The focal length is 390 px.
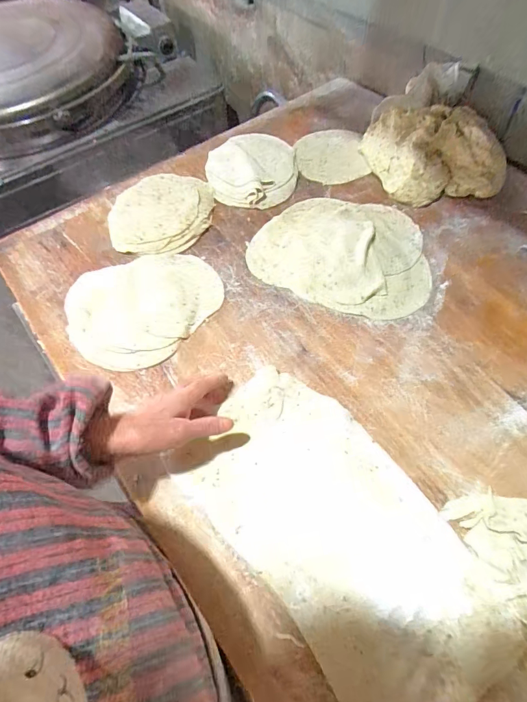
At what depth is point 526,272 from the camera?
571 mm

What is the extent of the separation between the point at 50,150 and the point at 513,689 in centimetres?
131.0

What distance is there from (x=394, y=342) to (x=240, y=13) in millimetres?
943

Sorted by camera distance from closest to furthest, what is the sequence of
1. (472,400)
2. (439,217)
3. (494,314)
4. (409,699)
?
(409,699), (472,400), (494,314), (439,217)

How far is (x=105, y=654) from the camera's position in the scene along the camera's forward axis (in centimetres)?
20.4

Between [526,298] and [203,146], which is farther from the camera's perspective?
[203,146]

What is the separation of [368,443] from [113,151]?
1061 mm

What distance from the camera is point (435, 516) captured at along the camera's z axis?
402mm

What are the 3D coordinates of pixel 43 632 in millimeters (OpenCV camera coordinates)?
(-107, 137, 189)

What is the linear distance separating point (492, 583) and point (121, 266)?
23.60 inches

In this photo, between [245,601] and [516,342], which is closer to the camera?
[245,601]

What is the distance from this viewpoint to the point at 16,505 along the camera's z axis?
0.638ft

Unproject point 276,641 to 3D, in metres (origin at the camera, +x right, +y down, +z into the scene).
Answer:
(0.012, 0.271, 0.362)

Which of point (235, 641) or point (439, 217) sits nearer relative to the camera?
point (235, 641)

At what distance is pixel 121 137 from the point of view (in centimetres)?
108.2

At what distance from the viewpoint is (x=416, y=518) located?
0.40m

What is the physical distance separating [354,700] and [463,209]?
648 mm

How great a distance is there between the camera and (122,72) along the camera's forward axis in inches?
39.09

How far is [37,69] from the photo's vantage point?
96.9 centimetres

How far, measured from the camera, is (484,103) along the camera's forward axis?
67.4cm

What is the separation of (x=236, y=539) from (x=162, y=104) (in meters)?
1.18

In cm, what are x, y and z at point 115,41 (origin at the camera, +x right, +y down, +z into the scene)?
(-44.6, -93.3, 117.0)

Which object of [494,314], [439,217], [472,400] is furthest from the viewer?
[439,217]
